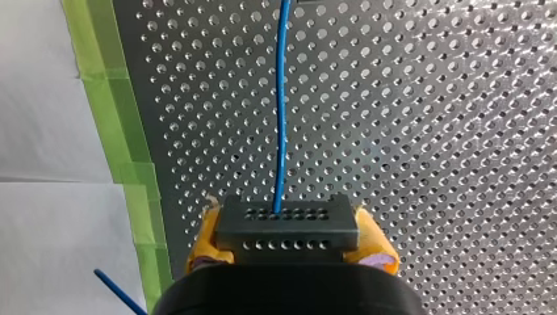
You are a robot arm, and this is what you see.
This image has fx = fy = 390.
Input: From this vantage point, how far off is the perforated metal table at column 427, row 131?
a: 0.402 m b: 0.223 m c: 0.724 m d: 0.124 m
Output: a
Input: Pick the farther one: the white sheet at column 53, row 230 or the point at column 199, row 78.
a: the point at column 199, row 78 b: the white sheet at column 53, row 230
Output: b
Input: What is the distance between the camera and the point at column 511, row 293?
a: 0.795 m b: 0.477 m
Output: b
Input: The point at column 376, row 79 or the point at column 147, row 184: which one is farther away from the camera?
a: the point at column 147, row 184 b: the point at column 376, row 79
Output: a
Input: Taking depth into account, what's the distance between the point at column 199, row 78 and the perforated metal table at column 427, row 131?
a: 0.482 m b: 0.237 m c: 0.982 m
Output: b
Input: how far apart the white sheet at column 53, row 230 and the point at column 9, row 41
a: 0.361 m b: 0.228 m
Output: b
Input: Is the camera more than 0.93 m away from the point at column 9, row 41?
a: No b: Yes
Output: a
